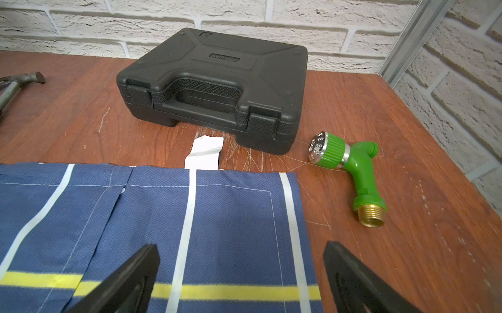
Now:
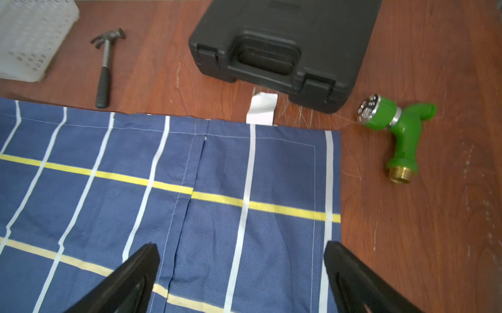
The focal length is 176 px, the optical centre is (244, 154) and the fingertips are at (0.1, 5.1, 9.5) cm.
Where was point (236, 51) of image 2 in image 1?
[174, 91]
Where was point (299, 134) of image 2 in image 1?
[250, 178]
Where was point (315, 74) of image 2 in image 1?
[259, 107]
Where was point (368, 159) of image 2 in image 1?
[331, 202]
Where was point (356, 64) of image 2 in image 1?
[298, 100]
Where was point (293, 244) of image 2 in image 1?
out of view
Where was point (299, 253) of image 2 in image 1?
out of view
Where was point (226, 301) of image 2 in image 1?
out of view
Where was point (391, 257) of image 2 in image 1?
out of view
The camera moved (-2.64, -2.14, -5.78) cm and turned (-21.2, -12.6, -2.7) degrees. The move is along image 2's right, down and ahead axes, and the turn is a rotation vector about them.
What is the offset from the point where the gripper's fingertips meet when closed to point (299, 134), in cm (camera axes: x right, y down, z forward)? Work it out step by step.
Same point in image 1: (250, 178)
Lens distortion: small, but non-square pixels can throw off triangulation
Estimated depth ≈ 25.7 cm
Right of the camera ≈ 8.1 cm
Down from the camera ≈ -2.7 cm
Offset = (right, down, depth) - fingertips = (8.1, -2.7, 25.7) - (0.1, 5.1, 9.5) = (8.0, -7.8, 16.2) cm
Would the fingertips close on that exact spot? no
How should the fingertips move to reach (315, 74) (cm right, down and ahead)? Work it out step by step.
Same point in image 1: (259, 107)
Lens distortion: small
Corrected for the turn = (259, 107) rotated by (21.2, 12.6, 2.7) degrees = (312, 22)
Disparity in y = 22 - 74 = -52 px
Pixels from centre = 22 - 154 = -132 px
Depth = (focal length · move down - pixels from centre · move ahead) / disparity = (176 · (-2.14) - (-132) · (-5.78)) / (-52) = (-376.64 - 762.96) / (-52) = -1139.6 / (-52) = 21.9 cm
Right of the camera ≈ 8.9 cm
Down from the camera ≈ -9.3 cm
Offset = (right, down, depth) - fingertips = (8.9, -9.3, 21.9) - (0.1, 5.1, 9.5) = (8.8, -14.4, 12.4) cm
Would the fingertips close on that exact spot? no
